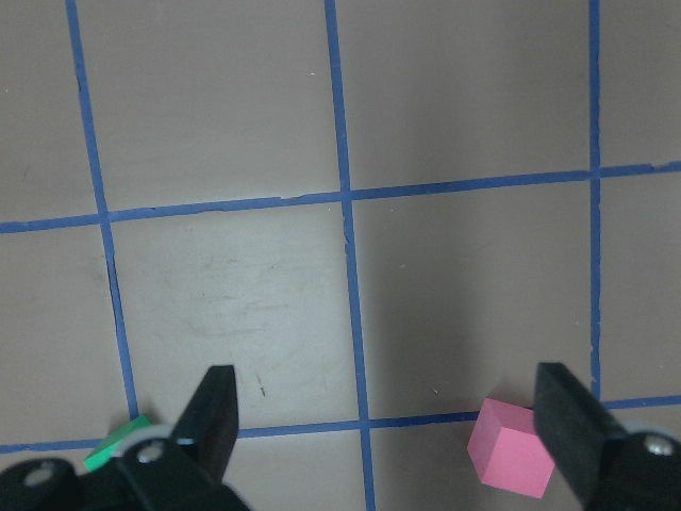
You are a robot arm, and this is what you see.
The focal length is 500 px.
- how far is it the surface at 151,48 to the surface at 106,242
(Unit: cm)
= 19.0
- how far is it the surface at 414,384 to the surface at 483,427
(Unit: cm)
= 7.8
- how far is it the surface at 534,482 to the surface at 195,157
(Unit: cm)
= 43.9
